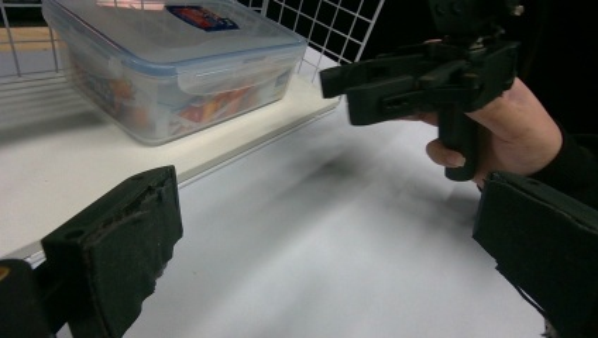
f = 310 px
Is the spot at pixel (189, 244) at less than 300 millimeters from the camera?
yes
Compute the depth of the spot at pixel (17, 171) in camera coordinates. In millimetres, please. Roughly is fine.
180
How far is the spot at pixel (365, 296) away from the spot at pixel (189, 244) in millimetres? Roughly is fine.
121
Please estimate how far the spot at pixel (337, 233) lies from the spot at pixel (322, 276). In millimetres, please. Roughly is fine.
44
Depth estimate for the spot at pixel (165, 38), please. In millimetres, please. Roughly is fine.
217
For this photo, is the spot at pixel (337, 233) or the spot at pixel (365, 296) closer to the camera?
spot at pixel (365, 296)
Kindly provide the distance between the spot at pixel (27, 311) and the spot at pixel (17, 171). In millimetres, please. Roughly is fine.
187
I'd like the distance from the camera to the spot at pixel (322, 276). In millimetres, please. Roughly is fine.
207
